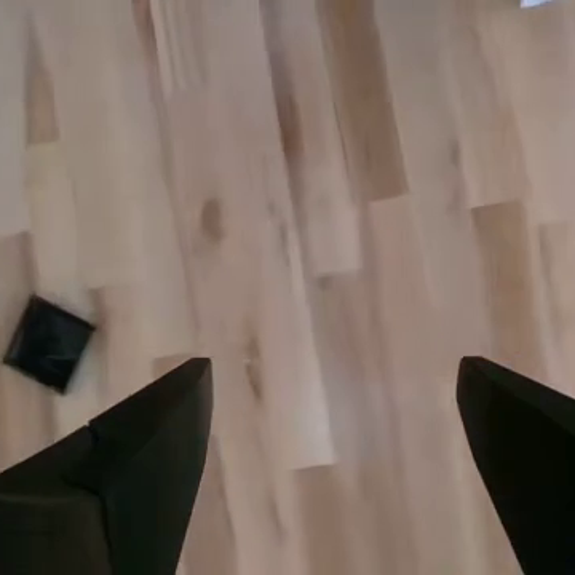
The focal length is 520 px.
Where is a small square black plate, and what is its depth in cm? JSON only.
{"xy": [51, 334], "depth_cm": 41.0}
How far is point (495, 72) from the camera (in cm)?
38.5
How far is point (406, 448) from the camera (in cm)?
38.8
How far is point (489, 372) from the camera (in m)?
0.095
